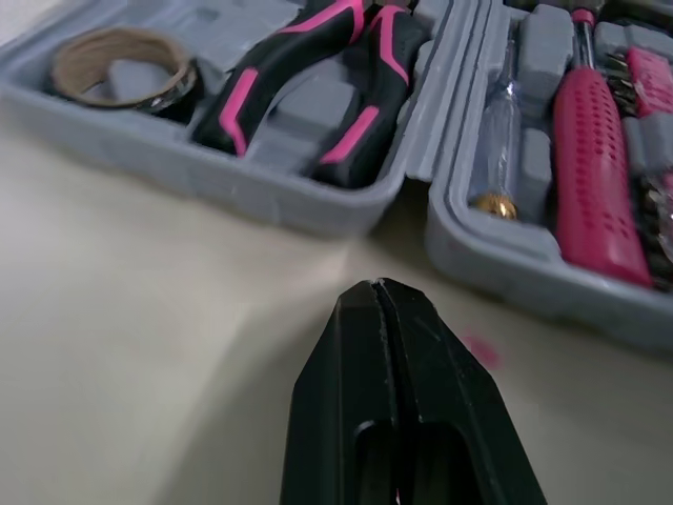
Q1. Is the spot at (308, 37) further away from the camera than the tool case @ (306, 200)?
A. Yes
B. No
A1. A.

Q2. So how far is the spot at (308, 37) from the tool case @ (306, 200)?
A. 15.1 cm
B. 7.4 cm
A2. B.

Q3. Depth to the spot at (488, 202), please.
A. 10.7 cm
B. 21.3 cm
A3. A.

